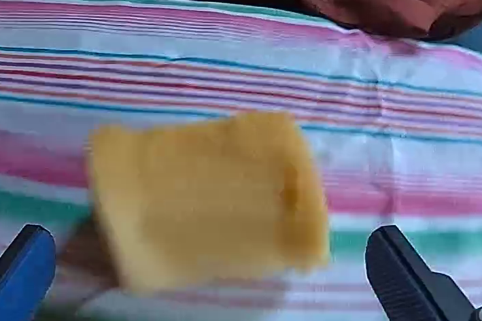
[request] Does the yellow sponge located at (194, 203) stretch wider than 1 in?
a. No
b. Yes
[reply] b. Yes
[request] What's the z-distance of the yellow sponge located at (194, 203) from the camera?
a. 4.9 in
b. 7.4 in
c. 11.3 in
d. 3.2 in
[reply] a. 4.9 in
